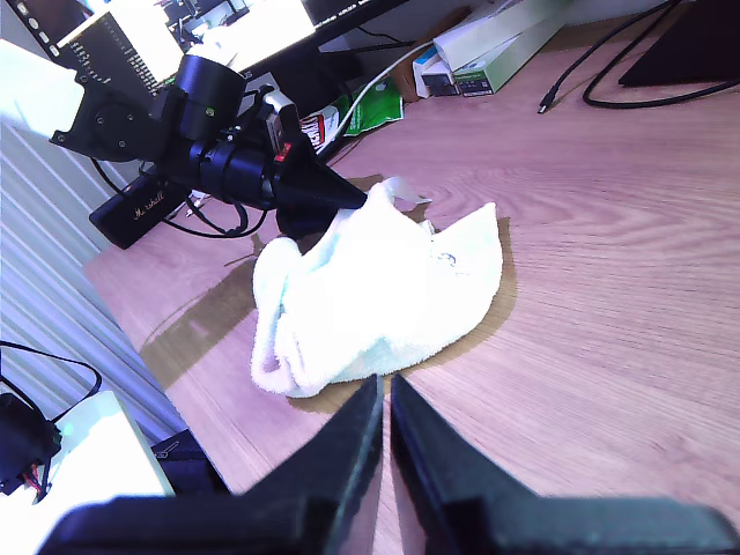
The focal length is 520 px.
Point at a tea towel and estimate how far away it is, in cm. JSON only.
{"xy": [382, 296], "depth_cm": 33.7}
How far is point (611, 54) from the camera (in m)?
0.520
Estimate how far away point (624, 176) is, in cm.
36.5
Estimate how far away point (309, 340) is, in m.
0.334
